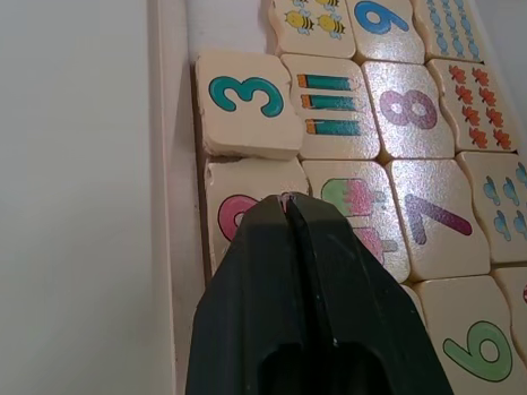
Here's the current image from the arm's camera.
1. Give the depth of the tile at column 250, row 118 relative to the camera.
The camera is separated from the tile at column 250, row 118 by 12.4 centimeters.
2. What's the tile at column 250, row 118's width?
In reality, the tile at column 250, row 118 is 2.7 centimeters wide.
